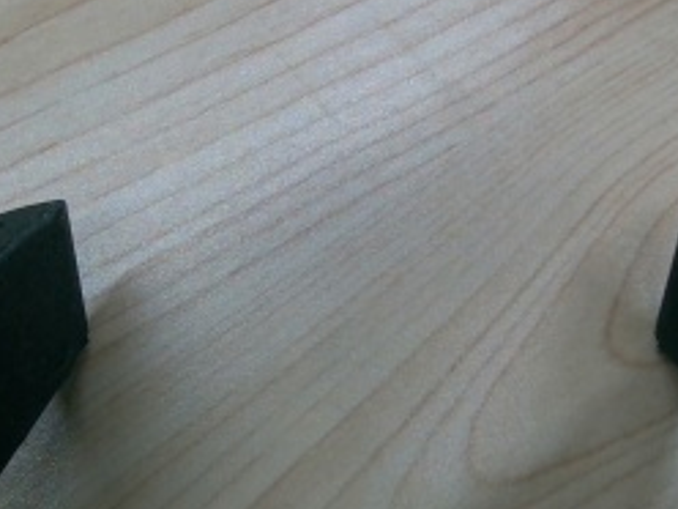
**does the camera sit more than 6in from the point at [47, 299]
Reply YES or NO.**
NO

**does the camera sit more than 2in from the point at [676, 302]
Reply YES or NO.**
YES

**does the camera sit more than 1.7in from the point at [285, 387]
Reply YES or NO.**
YES

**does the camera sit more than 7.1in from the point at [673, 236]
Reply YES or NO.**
NO

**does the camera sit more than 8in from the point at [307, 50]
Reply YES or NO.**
NO

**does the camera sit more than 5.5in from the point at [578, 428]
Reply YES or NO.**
NO

